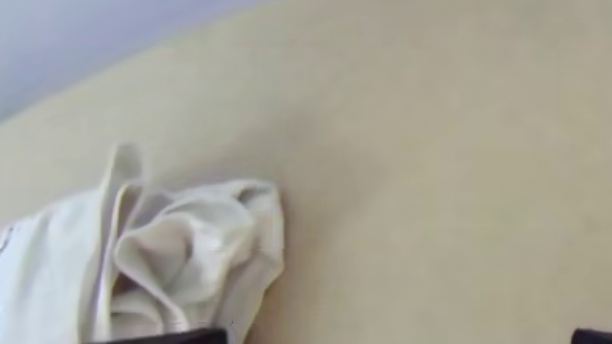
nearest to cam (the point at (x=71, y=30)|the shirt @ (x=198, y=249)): The shirt @ (x=198, y=249).
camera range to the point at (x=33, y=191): 47.2 cm.
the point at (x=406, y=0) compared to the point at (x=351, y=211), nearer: The point at (x=351, y=211).
